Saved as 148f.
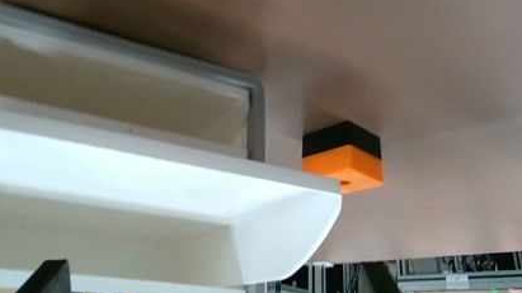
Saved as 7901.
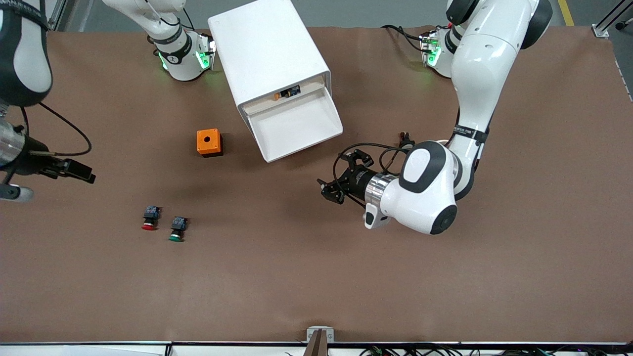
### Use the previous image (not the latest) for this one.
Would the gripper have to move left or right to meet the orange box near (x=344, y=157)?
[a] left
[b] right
b

